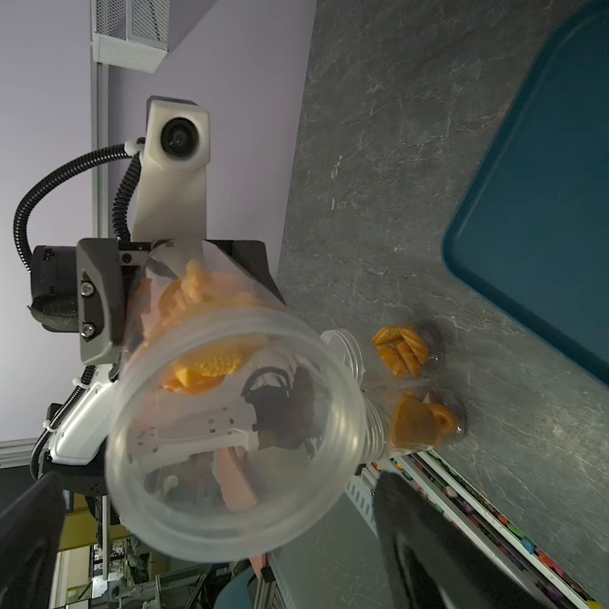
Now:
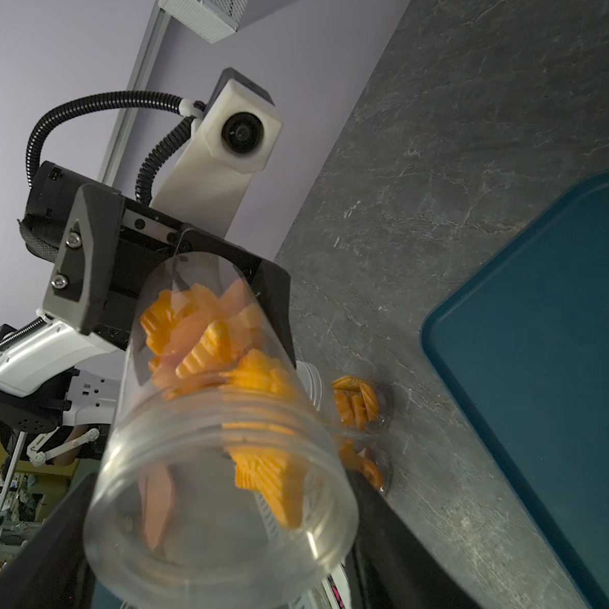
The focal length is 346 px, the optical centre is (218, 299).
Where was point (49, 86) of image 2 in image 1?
[25, 173]
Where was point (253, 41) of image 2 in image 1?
[190, 55]
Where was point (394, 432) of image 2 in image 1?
[452, 366]
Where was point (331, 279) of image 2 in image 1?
[340, 241]
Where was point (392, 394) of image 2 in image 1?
[437, 329]
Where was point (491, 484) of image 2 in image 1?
[570, 381]
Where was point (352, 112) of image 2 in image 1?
[306, 77]
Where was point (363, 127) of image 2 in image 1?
[321, 85]
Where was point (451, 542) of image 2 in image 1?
[551, 457]
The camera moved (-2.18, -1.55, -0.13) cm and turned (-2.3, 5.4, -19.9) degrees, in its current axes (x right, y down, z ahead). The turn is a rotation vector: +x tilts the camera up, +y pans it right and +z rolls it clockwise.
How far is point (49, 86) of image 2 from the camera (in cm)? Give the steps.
Match in image 1: (25, 173)
Lens distortion: small, but non-square pixels can throw off triangulation
Depth: about 57.9 cm
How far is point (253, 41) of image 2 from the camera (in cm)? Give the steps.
Match in image 1: (190, 55)
Lens distortion: small, but non-square pixels can throw off triangulation
Depth: about 60.9 cm
